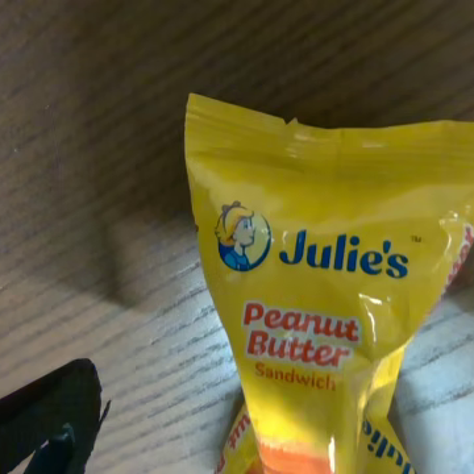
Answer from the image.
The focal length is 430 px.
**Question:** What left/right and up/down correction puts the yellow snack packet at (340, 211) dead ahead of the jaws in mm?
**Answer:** 8 millimeters to the right; 42 millimeters up.

